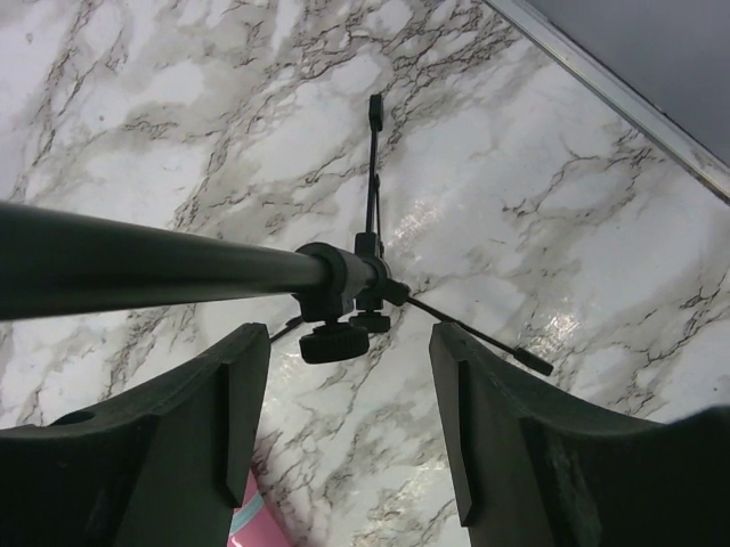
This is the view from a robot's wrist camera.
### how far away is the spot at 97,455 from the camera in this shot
Approximately 5.4 cm

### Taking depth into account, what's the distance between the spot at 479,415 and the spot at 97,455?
Approximately 6.6 cm

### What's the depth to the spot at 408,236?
Approximately 28.7 cm

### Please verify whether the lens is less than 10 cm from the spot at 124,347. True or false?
False

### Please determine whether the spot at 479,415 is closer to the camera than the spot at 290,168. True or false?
True

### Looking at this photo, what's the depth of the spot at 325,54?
Approximately 29.5 cm

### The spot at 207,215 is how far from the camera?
Approximately 30.5 cm

